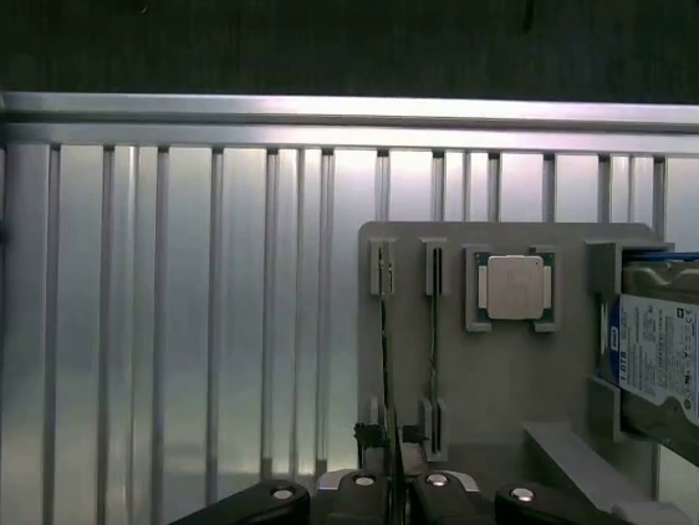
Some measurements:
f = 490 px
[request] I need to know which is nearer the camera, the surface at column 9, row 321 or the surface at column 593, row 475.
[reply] The surface at column 593, row 475.
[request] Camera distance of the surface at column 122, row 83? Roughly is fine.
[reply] ~120 cm.
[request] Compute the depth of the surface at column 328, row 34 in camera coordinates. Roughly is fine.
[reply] ~118 cm.
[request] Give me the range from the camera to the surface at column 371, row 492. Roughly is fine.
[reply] ~10 cm.
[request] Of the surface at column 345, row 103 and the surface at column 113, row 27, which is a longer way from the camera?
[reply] The surface at column 113, row 27.
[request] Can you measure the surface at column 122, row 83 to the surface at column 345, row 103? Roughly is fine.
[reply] ~106 cm.
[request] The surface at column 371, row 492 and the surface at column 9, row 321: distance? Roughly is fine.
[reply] ~36 cm.
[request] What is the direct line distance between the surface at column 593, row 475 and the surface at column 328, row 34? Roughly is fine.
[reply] ~116 cm.
